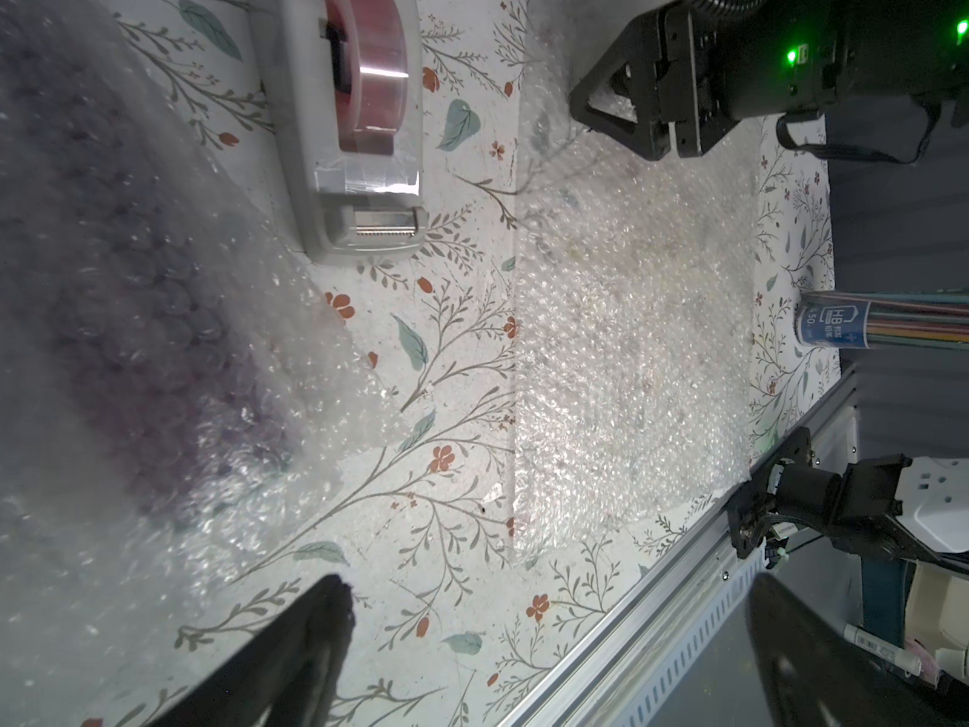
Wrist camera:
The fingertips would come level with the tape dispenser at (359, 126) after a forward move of 4.8 inches.
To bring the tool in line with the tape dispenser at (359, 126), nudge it left.
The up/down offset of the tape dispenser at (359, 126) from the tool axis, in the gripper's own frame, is 3.7 inches up.
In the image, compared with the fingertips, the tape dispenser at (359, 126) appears higher.
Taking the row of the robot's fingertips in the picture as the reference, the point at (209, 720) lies below it.
